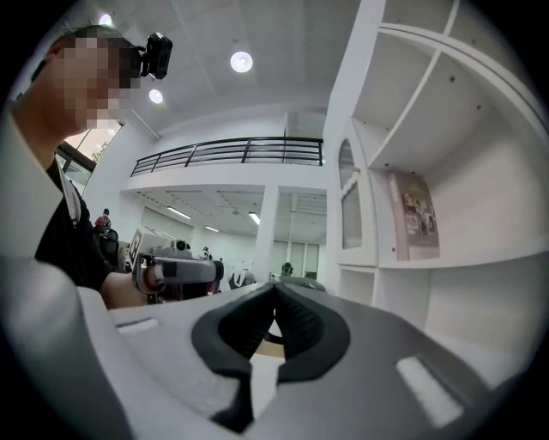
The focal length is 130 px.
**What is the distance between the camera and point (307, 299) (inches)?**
3.0 inches

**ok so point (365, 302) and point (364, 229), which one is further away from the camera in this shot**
Point (365, 302)

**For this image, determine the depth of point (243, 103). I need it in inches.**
114.9 inches

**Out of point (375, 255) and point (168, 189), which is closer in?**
Point (375, 255)

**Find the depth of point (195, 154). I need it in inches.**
115.4 inches

